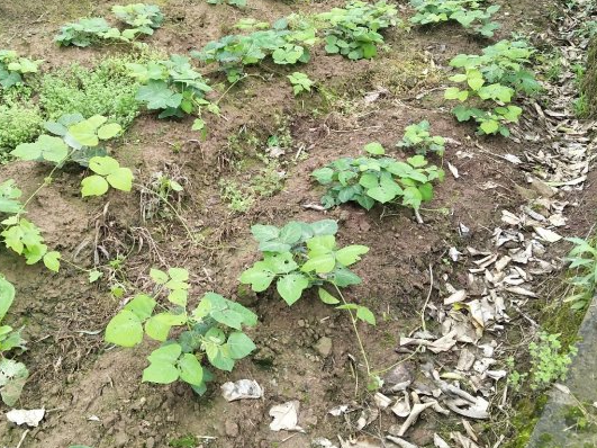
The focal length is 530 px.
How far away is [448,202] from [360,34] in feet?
6.90

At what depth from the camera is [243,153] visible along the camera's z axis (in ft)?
12.1

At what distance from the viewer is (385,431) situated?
7.72 ft

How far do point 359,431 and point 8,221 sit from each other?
1924mm

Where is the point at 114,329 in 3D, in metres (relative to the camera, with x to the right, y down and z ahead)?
(-0.73, 0.41, 2.06)

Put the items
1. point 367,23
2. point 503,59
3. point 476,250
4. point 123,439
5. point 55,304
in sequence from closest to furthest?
point 123,439
point 55,304
point 476,250
point 503,59
point 367,23

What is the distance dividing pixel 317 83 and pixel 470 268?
6.62 ft

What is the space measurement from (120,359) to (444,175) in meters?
2.20

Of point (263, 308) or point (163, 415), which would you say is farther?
point (263, 308)

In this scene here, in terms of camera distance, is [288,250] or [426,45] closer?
[288,250]

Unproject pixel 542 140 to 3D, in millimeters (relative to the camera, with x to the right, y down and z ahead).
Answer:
(1723, -607, 3954)

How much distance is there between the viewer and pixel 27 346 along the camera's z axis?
7.82 ft

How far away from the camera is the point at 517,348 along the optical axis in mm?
2623

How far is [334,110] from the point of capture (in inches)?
163

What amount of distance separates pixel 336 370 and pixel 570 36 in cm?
440

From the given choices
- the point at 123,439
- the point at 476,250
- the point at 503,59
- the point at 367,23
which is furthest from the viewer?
the point at 367,23

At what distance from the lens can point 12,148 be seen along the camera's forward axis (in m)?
3.36

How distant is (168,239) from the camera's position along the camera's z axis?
10.0 ft

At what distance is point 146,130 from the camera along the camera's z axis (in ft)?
11.5

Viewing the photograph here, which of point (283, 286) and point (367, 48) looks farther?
point (367, 48)

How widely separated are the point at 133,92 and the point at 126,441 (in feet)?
8.20

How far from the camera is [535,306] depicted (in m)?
2.81

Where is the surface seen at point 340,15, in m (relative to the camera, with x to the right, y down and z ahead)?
(0.37, -1.90, 4.77)
